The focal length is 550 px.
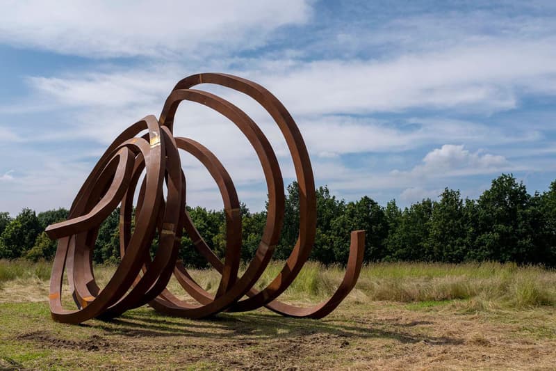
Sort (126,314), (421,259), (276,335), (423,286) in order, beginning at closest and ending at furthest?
(276,335) < (126,314) < (423,286) < (421,259)

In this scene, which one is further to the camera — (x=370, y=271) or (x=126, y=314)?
(x=370, y=271)

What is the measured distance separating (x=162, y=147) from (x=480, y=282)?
8.39 m

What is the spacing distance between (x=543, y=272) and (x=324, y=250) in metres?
23.3

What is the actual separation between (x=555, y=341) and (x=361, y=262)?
3194 millimetres

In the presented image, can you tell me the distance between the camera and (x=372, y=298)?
1355 cm

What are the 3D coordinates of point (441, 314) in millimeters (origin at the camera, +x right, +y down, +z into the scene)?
(3274, 2572, 10969)

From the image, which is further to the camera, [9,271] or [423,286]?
[9,271]

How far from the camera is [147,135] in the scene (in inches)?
420

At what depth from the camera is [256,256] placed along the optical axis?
9.28 metres

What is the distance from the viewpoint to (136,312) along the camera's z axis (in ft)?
34.9

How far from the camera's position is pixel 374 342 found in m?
7.93

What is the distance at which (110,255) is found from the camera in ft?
135

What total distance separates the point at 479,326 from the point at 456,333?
918 mm

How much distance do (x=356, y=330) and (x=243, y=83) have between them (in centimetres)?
460

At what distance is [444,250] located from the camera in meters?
33.3

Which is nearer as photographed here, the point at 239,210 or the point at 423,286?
the point at 239,210

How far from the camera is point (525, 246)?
2953 centimetres

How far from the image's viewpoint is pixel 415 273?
52.6 feet

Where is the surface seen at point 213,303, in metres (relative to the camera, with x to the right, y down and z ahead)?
(-1.12, 2.06, 9.59)

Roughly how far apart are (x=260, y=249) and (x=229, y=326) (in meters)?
1.41

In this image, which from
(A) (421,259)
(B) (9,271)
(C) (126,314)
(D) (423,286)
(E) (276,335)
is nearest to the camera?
(E) (276,335)

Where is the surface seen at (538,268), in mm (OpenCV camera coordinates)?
(7744, 2461, 16312)
